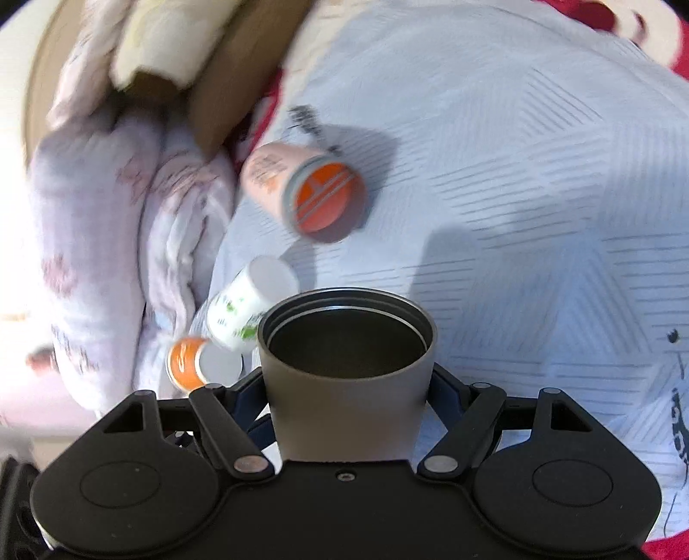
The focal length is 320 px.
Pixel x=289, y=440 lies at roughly 11.0 centimeters from the camera.
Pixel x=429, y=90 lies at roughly 17.3 centimeters from the camera.
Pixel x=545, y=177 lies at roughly 12.5 centimeters from the camera.
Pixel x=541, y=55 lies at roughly 11.3 centimeters from the camera.
